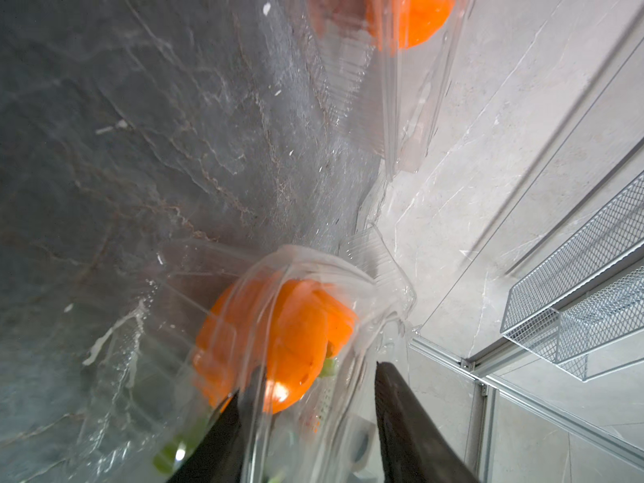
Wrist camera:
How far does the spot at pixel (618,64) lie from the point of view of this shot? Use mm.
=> roughly 267 mm
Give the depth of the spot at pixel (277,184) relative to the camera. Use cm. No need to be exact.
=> roughly 17 cm
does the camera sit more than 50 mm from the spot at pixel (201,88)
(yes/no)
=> yes
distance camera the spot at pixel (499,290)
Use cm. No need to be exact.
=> roughly 57 cm
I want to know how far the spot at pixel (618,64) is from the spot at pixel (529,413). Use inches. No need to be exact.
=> roughly 34 in
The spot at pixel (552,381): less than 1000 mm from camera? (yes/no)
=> yes
